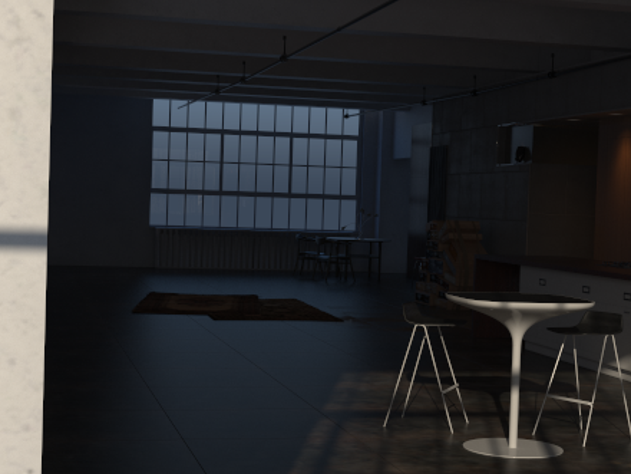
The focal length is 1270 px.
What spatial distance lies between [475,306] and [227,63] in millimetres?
12902

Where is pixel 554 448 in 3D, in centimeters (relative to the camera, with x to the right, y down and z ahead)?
(150, 132, 792)

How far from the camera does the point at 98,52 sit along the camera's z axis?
19.4 meters

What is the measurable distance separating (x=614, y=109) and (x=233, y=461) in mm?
9269

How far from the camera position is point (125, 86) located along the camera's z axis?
2333 cm

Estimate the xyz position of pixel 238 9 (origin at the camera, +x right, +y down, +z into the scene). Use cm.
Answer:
(-85, -252, 1415)

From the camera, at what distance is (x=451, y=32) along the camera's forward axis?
14721mm

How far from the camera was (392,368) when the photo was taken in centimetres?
1162

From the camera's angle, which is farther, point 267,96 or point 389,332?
point 267,96

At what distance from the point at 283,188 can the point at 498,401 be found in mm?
18257

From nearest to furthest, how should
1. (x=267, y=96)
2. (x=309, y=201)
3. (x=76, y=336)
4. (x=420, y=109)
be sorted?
(x=76, y=336), (x=267, y=96), (x=420, y=109), (x=309, y=201)

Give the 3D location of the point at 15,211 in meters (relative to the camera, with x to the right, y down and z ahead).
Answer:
(-0.57, -0.05, 2.41)

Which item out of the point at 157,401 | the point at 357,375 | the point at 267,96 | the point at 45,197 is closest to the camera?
the point at 45,197

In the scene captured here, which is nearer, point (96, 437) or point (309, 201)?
point (96, 437)

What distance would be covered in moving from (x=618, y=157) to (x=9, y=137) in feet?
47.1

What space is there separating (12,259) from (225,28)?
14.9m

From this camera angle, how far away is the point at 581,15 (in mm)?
15082

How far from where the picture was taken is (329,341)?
1374 centimetres

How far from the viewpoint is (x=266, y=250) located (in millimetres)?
27431

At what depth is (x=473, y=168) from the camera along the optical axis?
64.8 feet

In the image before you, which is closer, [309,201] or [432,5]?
[432,5]

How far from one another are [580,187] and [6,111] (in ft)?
52.4

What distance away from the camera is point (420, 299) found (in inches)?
767
